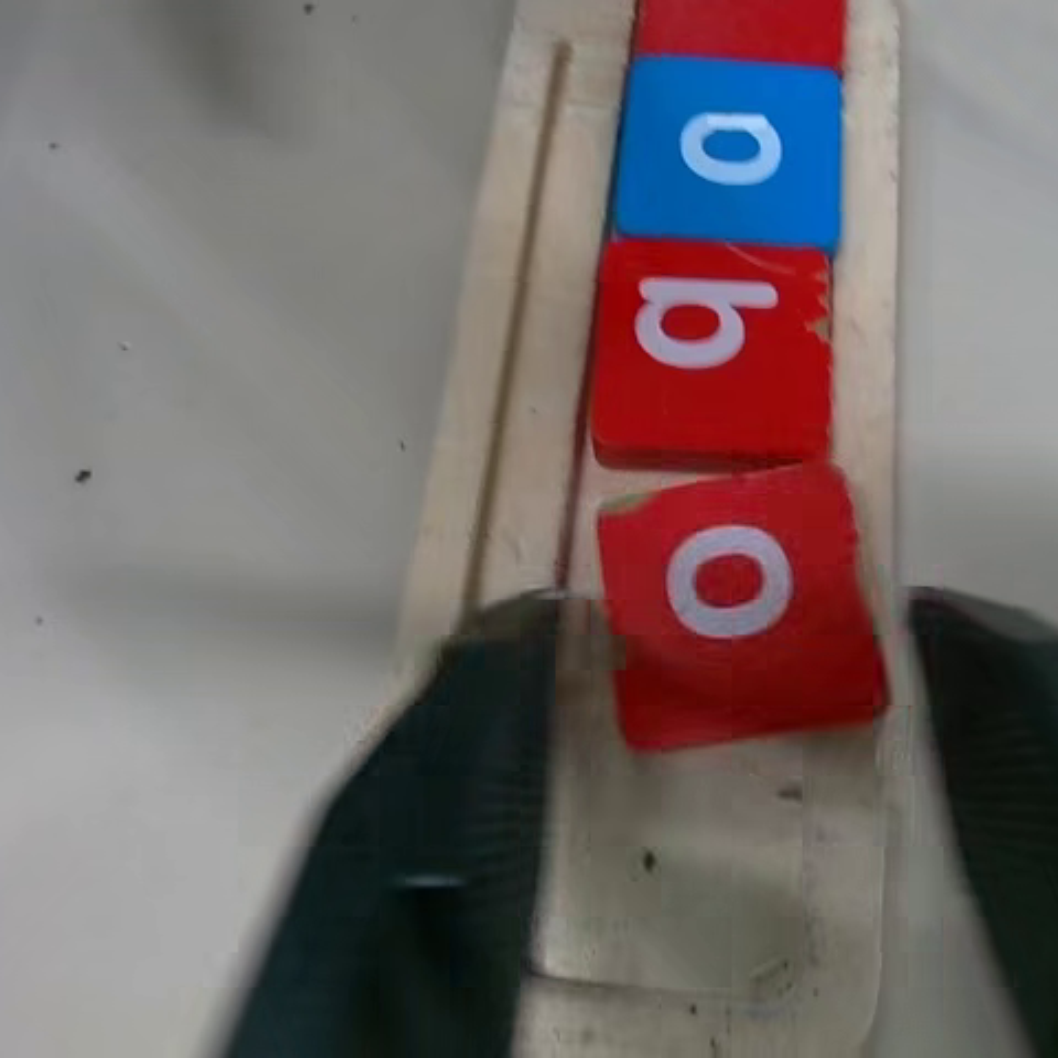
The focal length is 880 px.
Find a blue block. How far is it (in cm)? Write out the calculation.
Location: (761, 177)
Edge pixels: (620, 144), (840, 161)
Apparent size = sqrt((840 - 620)**2 + (161 - 144)**2) = 221 px
True size ~ 3.1 cm
Depth = focal length * true size / apparent size = 880 * 3.1 / 221 = 12.3 cm
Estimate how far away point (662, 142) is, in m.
0.122
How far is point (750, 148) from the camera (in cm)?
12.1
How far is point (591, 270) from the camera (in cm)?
12.2
